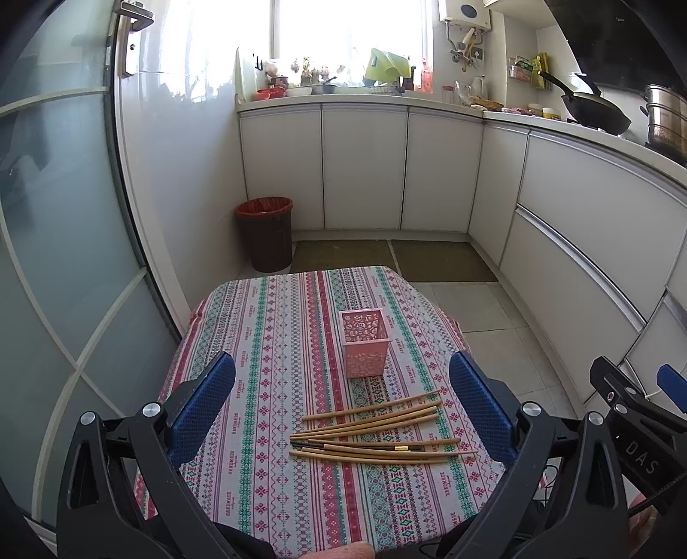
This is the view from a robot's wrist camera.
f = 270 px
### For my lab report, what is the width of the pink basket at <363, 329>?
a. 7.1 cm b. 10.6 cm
a. 7.1 cm

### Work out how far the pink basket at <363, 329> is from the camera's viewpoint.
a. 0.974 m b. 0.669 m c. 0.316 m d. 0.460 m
d. 0.460 m

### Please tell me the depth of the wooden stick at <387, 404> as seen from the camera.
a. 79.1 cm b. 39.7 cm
b. 39.7 cm

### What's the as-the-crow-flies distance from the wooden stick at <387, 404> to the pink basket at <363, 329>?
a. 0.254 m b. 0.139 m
b. 0.139 m

